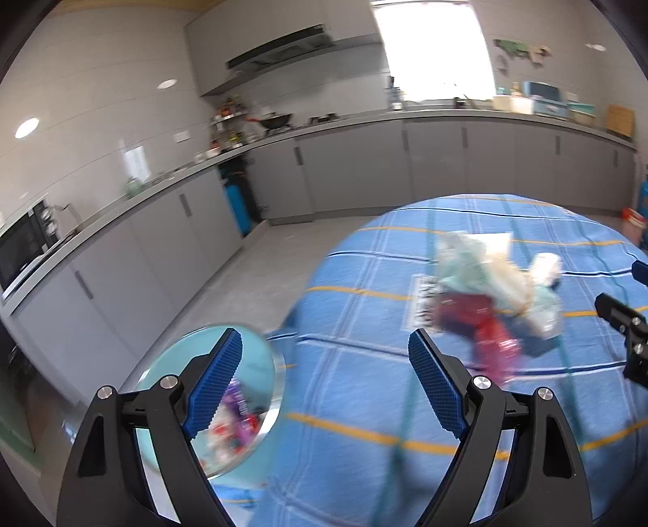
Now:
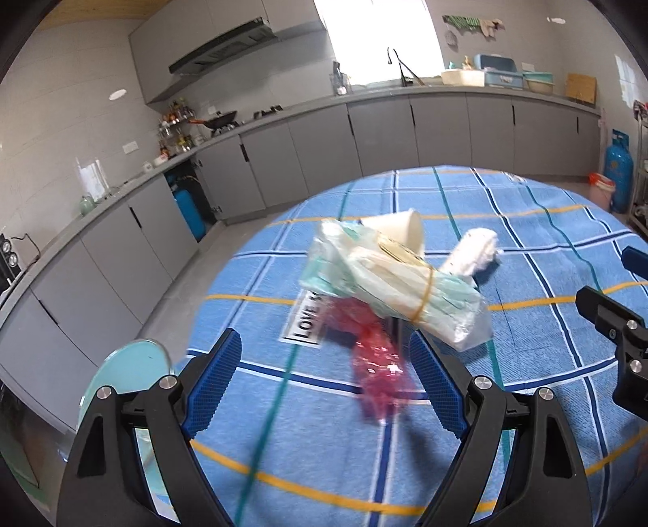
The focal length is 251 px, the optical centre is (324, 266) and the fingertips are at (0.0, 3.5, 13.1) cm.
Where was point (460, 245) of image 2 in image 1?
[535, 264]
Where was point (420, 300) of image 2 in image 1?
[524, 299]
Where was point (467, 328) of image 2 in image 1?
[552, 323]
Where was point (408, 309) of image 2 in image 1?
[518, 305]
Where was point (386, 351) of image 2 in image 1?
[506, 338]
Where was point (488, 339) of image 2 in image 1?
[559, 334]
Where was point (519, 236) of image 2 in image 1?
[573, 262]
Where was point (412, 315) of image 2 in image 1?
[519, 310]
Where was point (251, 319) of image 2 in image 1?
[371, 310]
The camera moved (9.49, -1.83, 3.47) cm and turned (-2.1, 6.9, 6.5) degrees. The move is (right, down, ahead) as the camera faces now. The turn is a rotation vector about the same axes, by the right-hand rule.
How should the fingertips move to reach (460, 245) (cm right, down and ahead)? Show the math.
Same point in image 1: (535, 264)
Lens distortion: too large to triangulate
Depth ~ 21.4 cm
Right of the camera ~ 13.0 cm
Down from the camera ~ -2.0 cm
Offset = (right, down, depth) - fingertips = (13.0, -2.0, 21.4) - (0.0, 3.5, 13.1) = (13.0, -5.5, 8.3) cm
Is that point where the fingertips would close? no
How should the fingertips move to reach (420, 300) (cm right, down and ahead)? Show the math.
Same point in image 1: (524, 299)
Lens distortion: too large to triangulate
Depth ~ 14.8 cm
Right of the camera ~ 6.1 cm
Down from the camera ~ 2.1 cm
Offset = (right, down, depth) - fingertips = (6.1, 2.1, 14.8) - (0.0, 3.5, 13.1) = (6.1, -1.4, 1.7) cm
Is that point where the fingertips would close? no
